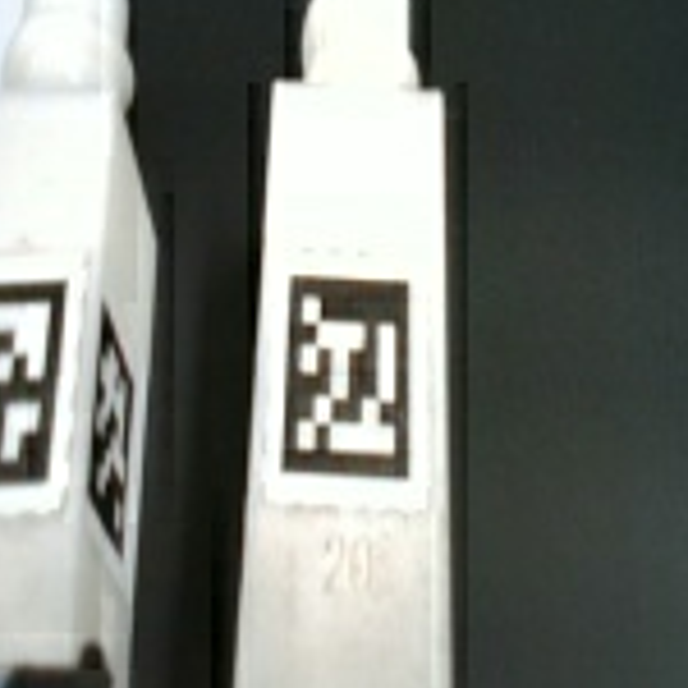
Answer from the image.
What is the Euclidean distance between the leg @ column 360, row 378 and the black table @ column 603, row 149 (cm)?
8.0 cm
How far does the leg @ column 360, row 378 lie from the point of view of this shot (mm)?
111 mm
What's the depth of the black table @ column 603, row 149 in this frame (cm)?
16.2 cm
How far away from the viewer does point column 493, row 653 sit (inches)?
5.2 in
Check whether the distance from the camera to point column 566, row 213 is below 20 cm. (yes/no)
Yes
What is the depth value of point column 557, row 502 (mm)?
140 mm
